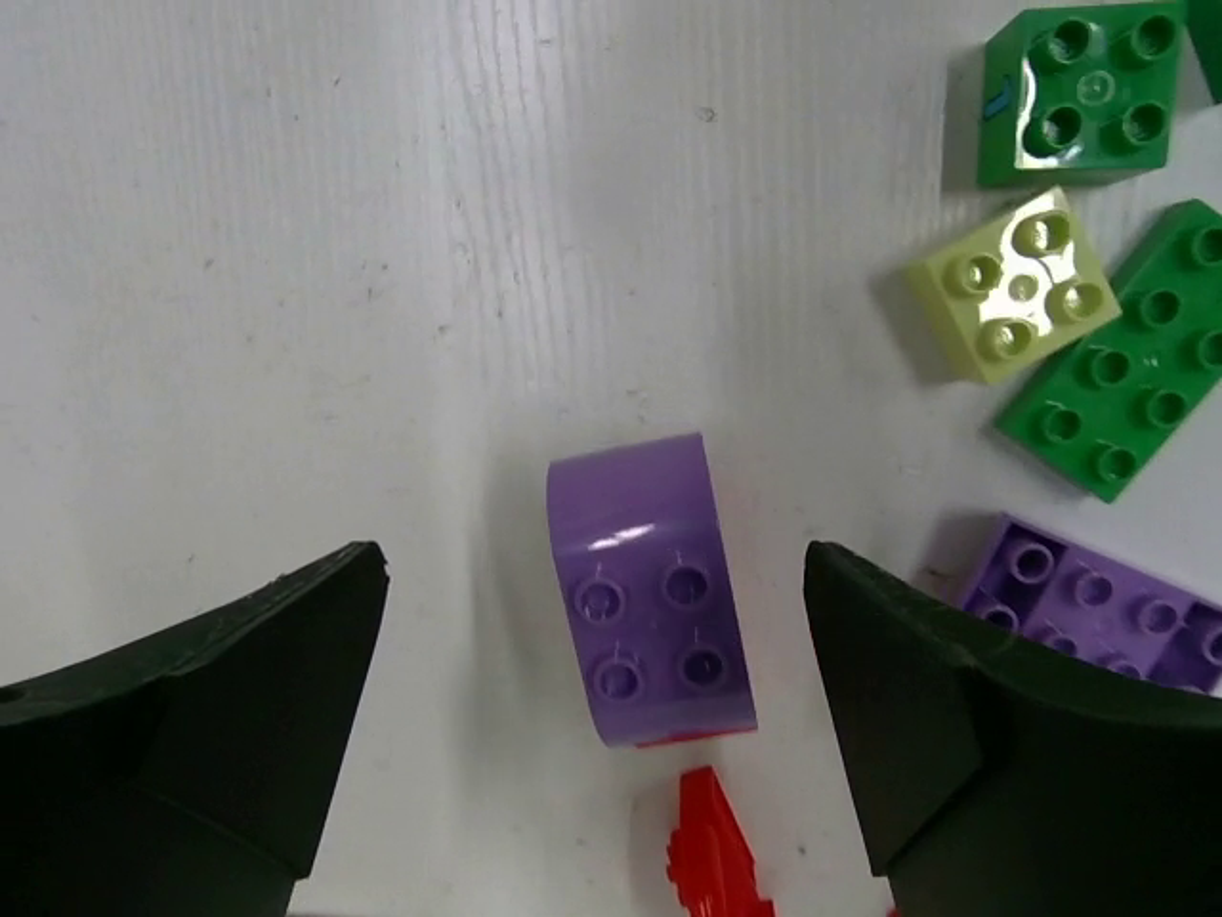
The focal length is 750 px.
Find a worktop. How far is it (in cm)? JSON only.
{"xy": [287, 249], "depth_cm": 18.7}
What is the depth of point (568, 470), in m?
0.150
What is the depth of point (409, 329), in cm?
18.9
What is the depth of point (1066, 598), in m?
0.171
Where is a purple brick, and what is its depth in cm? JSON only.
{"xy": [646, 593], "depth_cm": 13.6}
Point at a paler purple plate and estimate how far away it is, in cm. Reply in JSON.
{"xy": [1089, 602], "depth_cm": 16.9}
